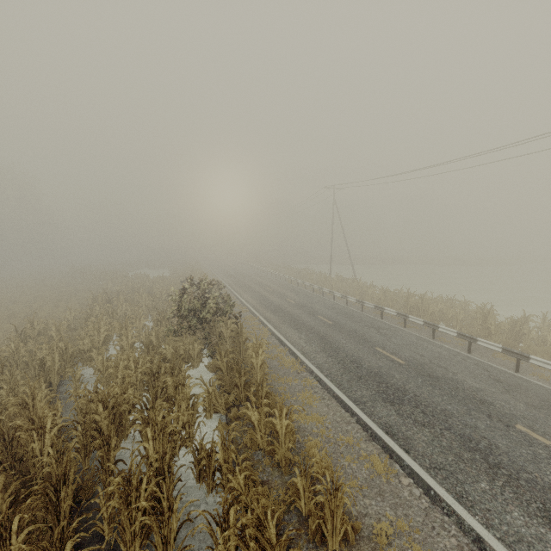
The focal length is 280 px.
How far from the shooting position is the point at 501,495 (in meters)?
5.62

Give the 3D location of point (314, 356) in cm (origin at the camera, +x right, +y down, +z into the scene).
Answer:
(176, 365, 1235)

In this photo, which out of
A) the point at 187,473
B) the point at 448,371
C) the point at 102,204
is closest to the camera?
the point at 187,473

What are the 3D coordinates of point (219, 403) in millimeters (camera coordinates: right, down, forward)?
(-1765, 4003, 8625)

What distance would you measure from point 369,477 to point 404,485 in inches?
28.4

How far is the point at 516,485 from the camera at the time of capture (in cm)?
583

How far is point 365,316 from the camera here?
18.8m

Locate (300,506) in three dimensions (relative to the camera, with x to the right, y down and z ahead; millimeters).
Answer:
(477, 4497, 5359)

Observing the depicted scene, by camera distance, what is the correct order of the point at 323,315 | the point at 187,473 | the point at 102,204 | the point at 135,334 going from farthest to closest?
1. the point at 102,204
2. the point at 323,315
3. the point at 135,334
4. the point at 187,473

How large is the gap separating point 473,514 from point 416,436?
6.81ft

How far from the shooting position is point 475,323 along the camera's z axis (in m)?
15.7

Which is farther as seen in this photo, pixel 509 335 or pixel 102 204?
pixel 102 204

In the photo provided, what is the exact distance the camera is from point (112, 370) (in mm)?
9445

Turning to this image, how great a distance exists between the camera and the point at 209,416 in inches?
345

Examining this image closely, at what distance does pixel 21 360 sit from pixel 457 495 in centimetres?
1435

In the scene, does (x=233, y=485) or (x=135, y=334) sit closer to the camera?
(x=233, y=485)

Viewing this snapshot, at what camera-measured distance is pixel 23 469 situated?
240 inches

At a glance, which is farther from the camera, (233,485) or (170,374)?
(170,374)
